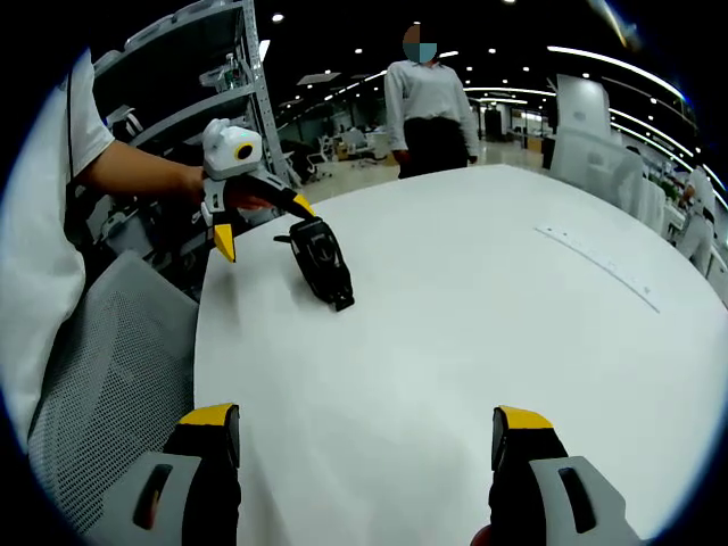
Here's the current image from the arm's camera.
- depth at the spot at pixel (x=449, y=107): 35.3 in
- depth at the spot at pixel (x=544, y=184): 21.0 in
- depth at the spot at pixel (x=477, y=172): 26.4 in
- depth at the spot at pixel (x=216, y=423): 3.2 in
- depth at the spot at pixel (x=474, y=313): 9.0 in
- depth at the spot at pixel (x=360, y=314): 10.2 in
